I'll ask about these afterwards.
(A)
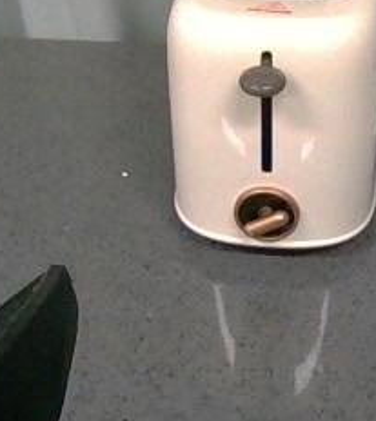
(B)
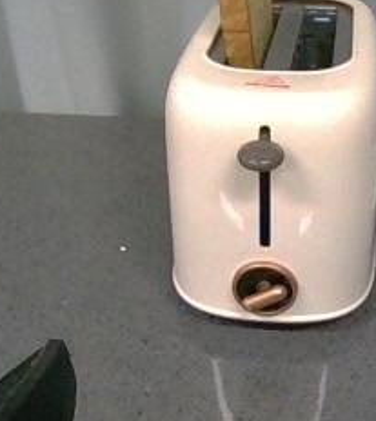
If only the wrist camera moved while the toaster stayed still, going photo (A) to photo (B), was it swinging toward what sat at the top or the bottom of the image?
the top
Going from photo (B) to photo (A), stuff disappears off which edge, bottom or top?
top
